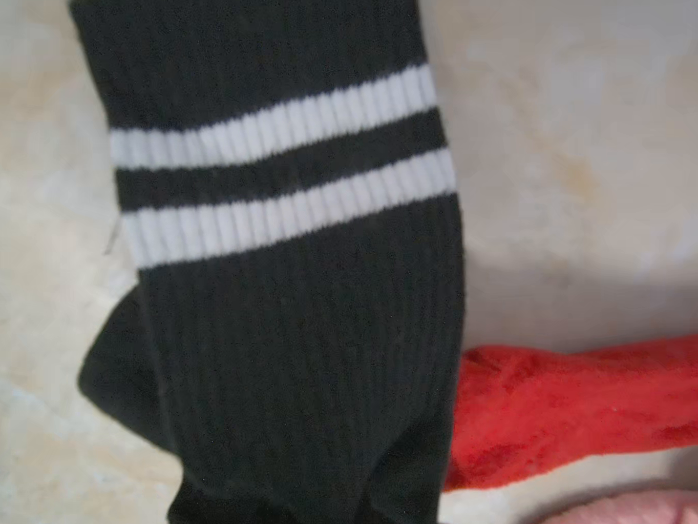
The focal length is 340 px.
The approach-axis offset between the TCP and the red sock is 23 mm.
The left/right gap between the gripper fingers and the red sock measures 77 mm to the right.
